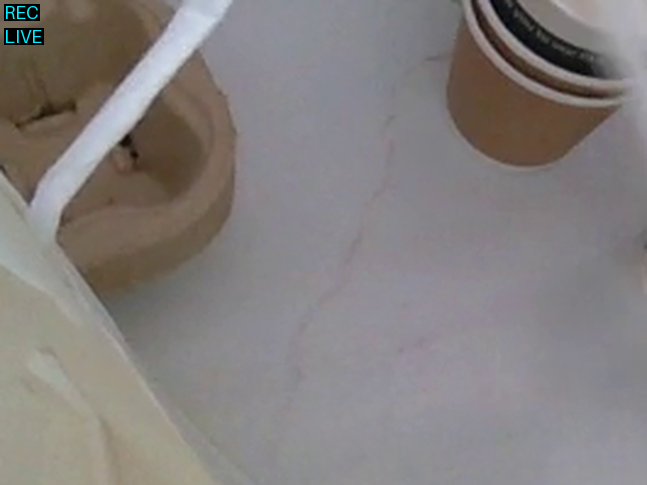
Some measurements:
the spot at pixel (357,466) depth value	375 mm
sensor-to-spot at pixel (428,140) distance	428 mm
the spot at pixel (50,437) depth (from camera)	370 mm
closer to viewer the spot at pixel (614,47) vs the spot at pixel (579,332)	the spot at pixel (614,47)
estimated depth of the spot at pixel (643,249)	420 mm
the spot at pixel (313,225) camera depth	409 mm
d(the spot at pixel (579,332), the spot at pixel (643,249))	52 mm
